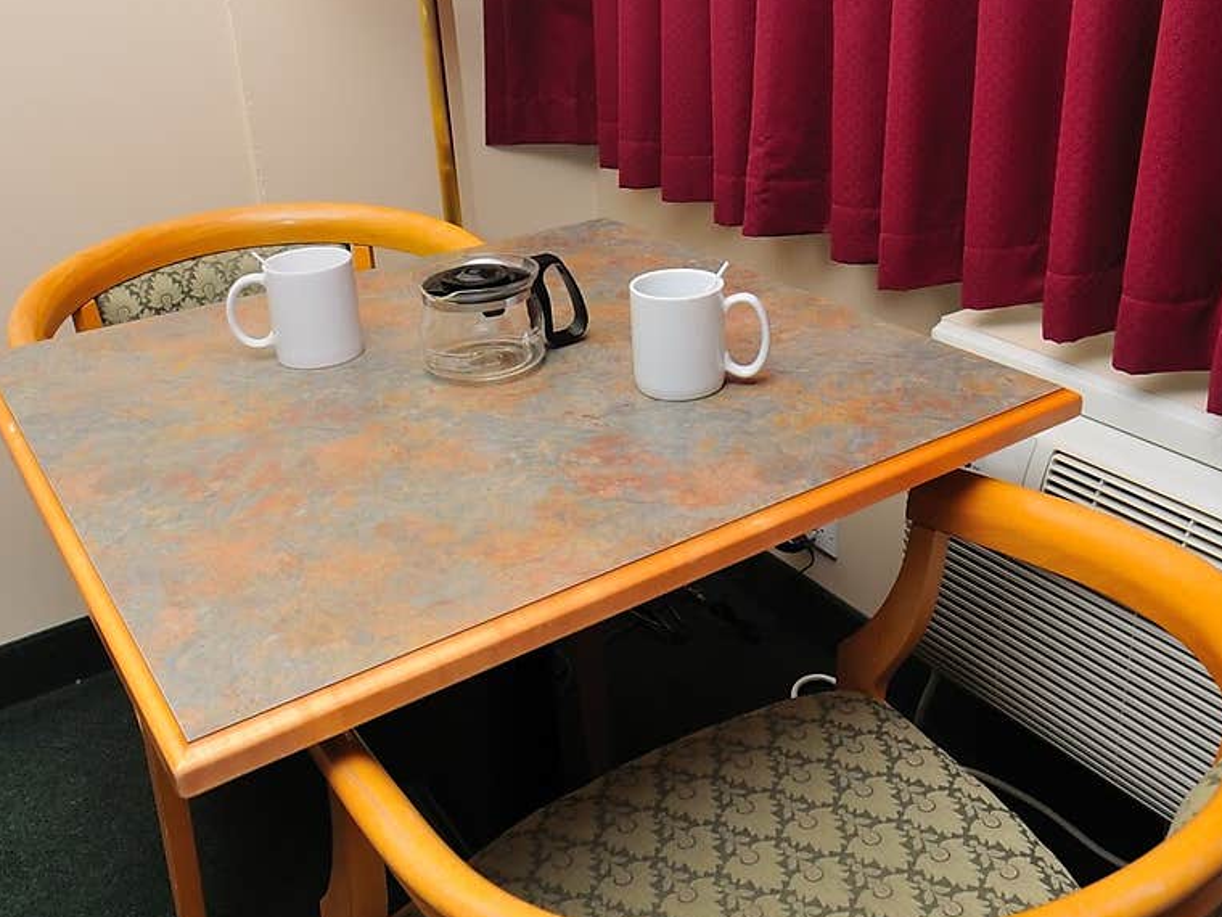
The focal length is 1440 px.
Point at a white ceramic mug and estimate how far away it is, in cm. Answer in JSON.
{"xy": [687, 332], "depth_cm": 124.6}
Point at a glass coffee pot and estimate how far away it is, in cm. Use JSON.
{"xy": [494, 317], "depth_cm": 135.0}
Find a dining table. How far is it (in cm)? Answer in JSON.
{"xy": [447, 489], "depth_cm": 114.2}
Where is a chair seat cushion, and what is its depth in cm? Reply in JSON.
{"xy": [698, 877], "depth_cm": 113.7}
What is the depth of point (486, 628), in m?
0.968
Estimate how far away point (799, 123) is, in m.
1.785
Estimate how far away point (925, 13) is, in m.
1.549
